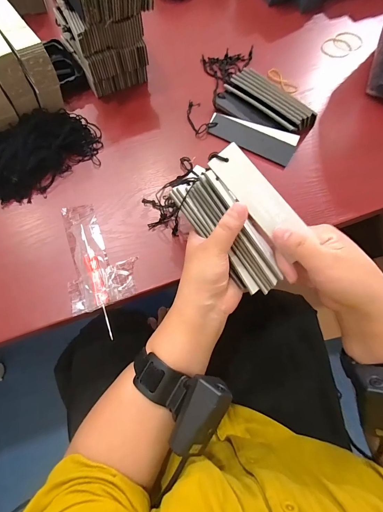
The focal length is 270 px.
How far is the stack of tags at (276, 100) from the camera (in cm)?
39.9
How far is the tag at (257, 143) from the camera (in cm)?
38.6
